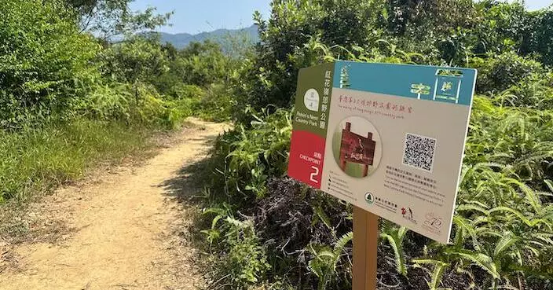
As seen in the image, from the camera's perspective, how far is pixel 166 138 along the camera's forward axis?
25.7 ft

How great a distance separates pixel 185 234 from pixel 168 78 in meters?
8.57

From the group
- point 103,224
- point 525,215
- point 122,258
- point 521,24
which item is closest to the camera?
point 525,215

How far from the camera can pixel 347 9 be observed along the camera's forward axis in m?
5.15

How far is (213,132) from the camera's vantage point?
29.8 ft

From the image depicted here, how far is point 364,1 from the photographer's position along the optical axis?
204 inches

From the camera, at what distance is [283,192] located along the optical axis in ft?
11.5

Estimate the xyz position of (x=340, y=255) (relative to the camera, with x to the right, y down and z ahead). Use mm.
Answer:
(407, 704, 2799)

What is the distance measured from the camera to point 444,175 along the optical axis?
154 cm

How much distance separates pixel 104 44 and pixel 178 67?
2.65 meters

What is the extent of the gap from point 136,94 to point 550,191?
7.03 metres

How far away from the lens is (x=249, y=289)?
2.87m

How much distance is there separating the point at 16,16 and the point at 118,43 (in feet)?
14.5

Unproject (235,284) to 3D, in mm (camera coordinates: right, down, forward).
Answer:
(-273, 920, 2914)

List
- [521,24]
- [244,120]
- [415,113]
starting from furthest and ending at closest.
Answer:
[521,24] > [244,120] > [415,113]

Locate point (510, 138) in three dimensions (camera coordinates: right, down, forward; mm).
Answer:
(1884, -50, 3539)

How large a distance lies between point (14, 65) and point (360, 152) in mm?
5130

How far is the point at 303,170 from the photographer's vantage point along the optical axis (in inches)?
86.9

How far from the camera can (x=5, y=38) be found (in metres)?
5.45

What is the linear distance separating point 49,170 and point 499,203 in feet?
14.3

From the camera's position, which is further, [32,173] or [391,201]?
[32,173]

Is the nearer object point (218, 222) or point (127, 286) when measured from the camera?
point (127, 286)

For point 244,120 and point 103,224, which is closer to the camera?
point 103,224
